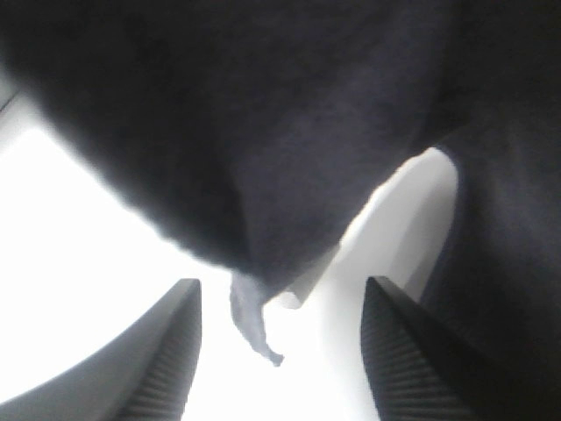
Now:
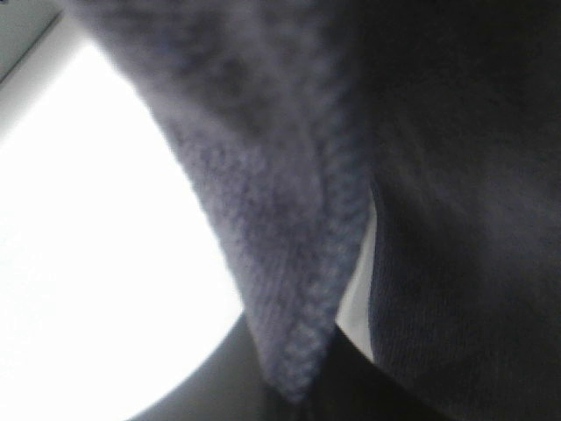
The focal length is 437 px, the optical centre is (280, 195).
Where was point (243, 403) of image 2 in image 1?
on the gripper
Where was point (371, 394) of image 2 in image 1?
on the gripper
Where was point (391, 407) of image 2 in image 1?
on the gripper
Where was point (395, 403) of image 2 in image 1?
on the gripper
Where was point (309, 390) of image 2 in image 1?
on the gripper
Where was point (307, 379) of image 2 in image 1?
on the gripper
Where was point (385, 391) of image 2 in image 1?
on the gripper
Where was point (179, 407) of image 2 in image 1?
on the gripper
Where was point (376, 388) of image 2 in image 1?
on the gripper
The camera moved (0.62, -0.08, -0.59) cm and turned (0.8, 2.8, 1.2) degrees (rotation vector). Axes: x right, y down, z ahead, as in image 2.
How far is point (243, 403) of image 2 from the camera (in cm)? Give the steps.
Same point in image 1: it moves with the camera, so can't triangulate
Estimated depth ≈ 6.3 cm
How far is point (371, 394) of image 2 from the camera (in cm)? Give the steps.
Same point in image 1: it moves with the camera, so can't triangulate
Estimated depth ≈ 6.7 cm
